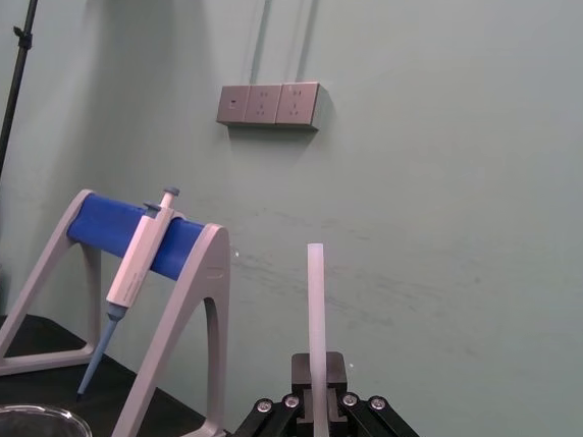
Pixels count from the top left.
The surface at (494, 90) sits 64.2 centimetres from the camera.
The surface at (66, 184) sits 131.6 centimetres from the camera.
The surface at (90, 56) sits 132.4 centimetres from the camera.
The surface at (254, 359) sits 83.4 centimetres from the camera.
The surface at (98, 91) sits 127.3 centimetres from the camera.
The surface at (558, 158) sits 58.4 centimetres from the camera.
